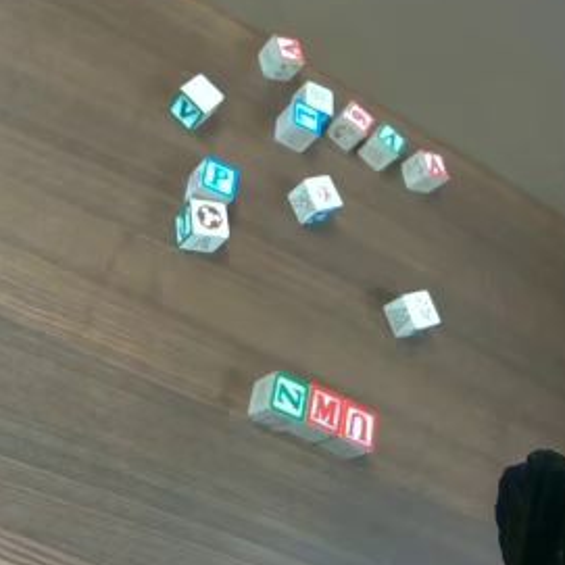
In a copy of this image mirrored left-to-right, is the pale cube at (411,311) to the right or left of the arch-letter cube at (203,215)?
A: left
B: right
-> A: left
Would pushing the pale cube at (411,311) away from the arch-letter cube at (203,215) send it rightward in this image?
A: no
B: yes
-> B: yes
